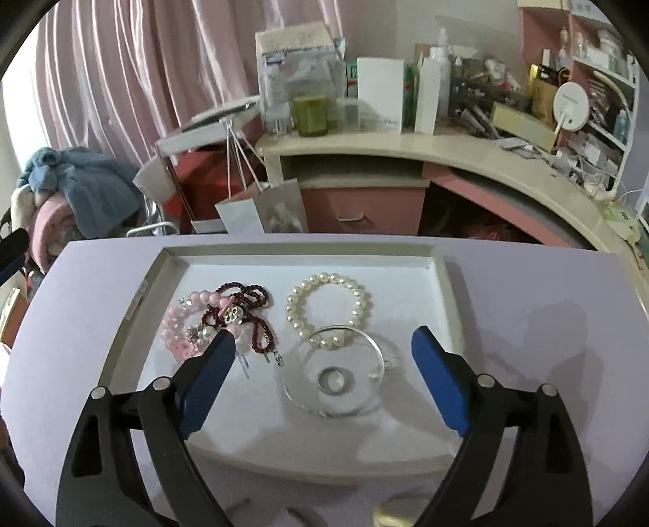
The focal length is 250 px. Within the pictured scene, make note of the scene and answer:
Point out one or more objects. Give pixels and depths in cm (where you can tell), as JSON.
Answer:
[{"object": "white paper bag", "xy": [264, 211], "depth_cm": 52.4}, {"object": "cluttered cream desk", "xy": [406, 146], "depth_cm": 47.8}, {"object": "dark red bead string", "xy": [260, 328]}, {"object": "white pearl bracelet", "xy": [302, 292]}, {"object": "lilac table", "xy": [527, 324], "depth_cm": 17.5}, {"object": "white tray", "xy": [442, 284], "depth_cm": 19.9}]

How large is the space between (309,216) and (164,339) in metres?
0.493

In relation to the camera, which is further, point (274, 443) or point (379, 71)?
point (379, 71)

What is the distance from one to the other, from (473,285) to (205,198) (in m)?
0.613

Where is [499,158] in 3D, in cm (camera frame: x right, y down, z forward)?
(41.3, -24.8, 44.6)

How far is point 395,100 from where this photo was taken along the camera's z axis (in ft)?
1.542

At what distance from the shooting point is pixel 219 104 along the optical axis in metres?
0.717

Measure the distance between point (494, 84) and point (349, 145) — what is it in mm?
601

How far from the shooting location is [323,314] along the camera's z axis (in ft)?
0.685

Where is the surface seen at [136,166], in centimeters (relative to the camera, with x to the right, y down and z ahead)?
(-86.0, -44.3, 84.6)

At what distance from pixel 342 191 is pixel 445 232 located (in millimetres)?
449

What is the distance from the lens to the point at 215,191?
562 mm

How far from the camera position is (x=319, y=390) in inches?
6.53

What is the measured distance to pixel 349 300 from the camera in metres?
0.216

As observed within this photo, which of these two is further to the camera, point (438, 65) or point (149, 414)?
point (438, 65)

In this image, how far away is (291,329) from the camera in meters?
0.202

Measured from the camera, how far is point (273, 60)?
1.548 ft

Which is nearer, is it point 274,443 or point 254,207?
point 274,443
